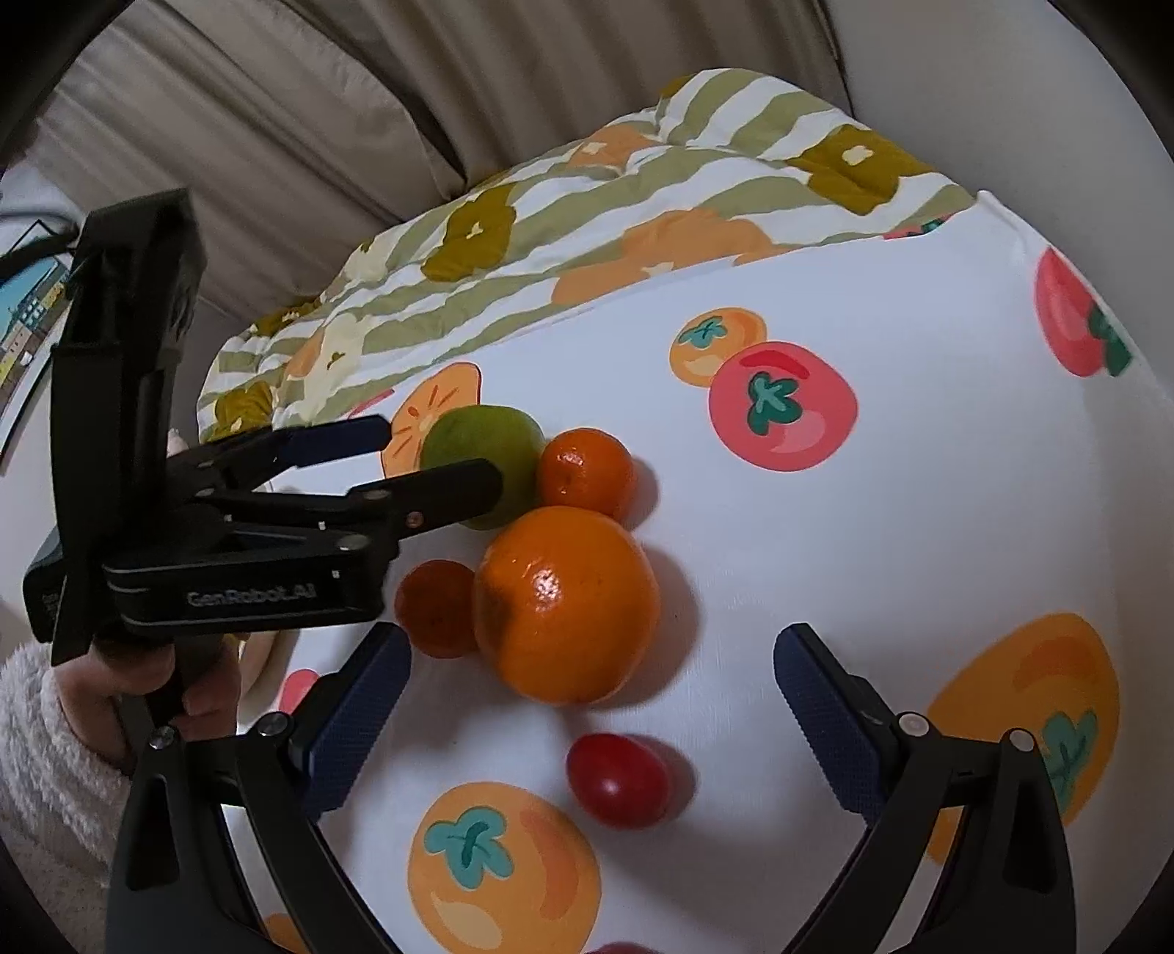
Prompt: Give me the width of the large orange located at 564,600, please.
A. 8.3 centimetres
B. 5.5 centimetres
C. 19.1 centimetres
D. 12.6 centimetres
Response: B

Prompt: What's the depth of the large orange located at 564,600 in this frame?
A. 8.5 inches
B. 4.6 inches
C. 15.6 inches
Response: B

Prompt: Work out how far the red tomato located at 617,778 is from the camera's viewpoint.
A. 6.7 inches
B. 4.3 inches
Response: B

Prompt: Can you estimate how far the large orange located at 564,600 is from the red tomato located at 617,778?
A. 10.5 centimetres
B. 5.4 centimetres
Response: B

